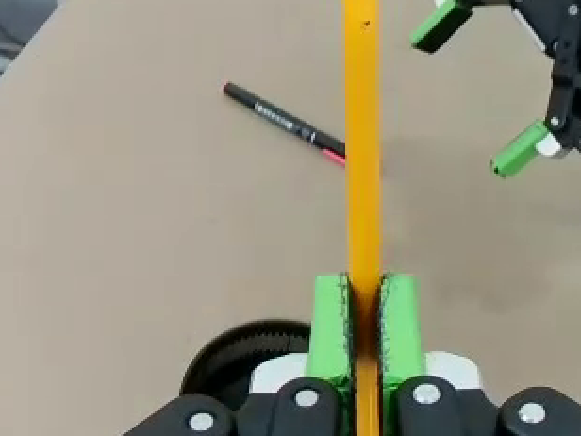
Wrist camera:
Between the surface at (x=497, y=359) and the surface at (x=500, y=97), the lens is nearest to the surface at (x=497, y=359).
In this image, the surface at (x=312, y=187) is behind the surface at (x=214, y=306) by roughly 6.3 centimeters.
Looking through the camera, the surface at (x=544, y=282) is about 43.2 centimeters away.
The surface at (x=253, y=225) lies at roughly 44.3 centimeters from the camera.
